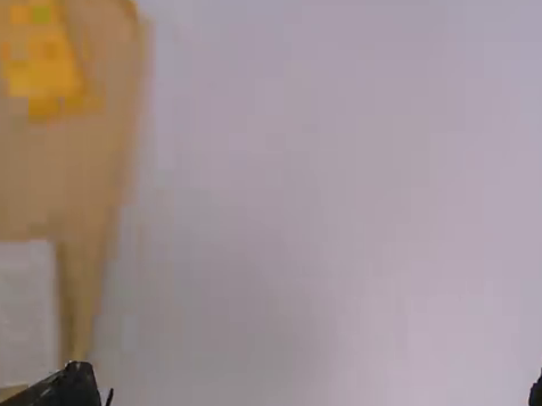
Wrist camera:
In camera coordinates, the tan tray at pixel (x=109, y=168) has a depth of 239 millimetres.
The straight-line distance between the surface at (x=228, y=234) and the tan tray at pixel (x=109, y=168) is 70 millimetres.
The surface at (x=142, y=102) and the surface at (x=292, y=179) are 89 millimetres apart.
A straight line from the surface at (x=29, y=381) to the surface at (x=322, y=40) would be 232 millimetres long.
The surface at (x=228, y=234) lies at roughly 239 millimetres from the camera.
